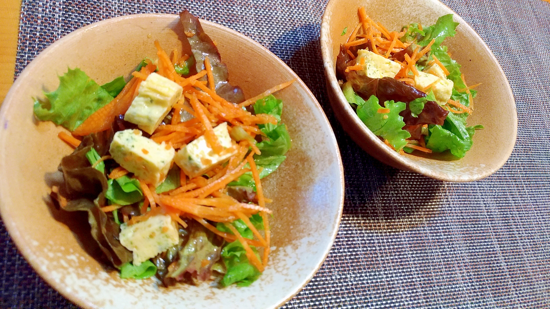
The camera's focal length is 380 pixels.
From this photo, how wide is the salad seen at [170, 164], in cm? Leave out the unit.
Answer:
12
How far is the salad seen at [170, 164] from me, looking through this camera, in cm? Leave out the unit.
Answer:
17
